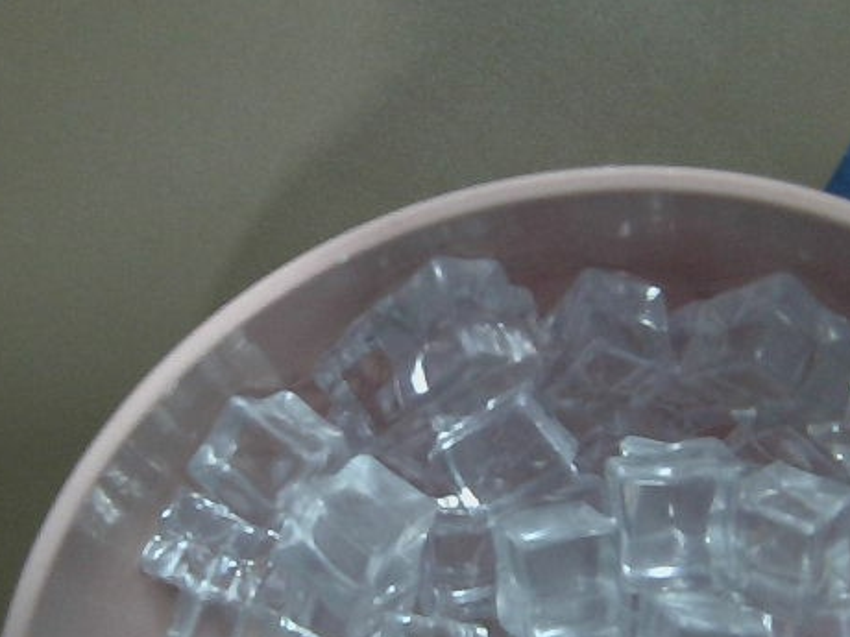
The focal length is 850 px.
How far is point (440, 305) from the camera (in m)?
0.158
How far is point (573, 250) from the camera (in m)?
0.161
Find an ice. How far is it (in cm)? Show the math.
Position in the image: (270, 442)
Opposite edges: (225, 503), (307, 406)
Apparent size = √((307 - 225)² + (503 - 406)²) = 127 px
Actual size ≈ 2.5 cm
Distance = focal length · actual size / apparent size = 850 · 2.5 / 127 = 16.7 cm
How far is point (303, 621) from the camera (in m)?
0.179
